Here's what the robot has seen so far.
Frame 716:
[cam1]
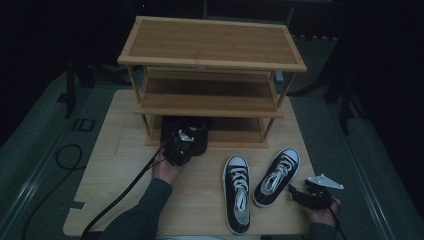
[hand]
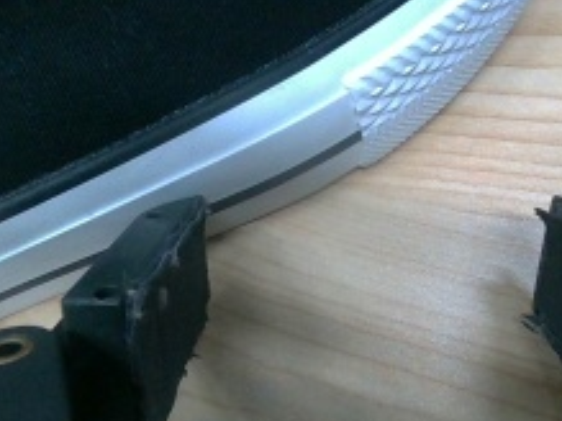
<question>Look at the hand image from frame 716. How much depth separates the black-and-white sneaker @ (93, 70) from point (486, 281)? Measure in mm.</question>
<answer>24 millimetres</answer>
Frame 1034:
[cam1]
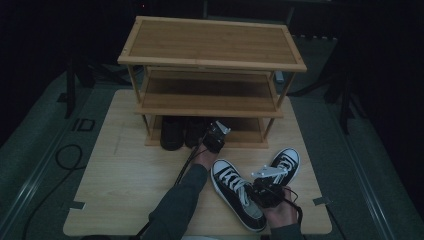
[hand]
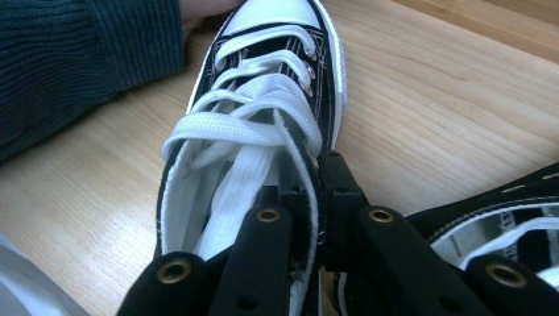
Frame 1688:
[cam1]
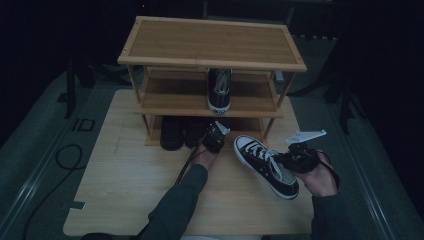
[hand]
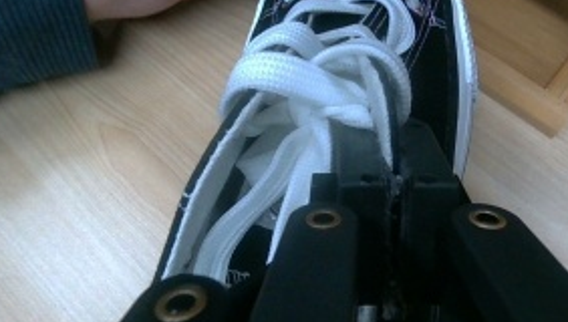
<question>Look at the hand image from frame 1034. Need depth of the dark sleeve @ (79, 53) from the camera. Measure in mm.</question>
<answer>147 millimetres</answer>
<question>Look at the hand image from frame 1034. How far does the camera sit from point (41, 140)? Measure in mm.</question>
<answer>204 millimetres</answer>
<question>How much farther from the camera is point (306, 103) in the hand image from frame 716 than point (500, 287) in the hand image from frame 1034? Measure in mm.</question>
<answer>48 millimetres</answer>
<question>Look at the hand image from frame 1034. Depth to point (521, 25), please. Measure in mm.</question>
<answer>204 millimetres</answer>
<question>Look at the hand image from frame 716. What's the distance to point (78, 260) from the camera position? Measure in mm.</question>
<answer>102 millimetres</answer>
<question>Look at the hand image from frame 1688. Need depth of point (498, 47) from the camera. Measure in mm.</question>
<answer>265 millimetres</answer>
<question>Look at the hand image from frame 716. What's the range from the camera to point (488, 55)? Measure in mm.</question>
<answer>128 millimetres</answer>
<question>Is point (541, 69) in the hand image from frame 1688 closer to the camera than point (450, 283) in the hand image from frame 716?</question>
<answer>No</answer>
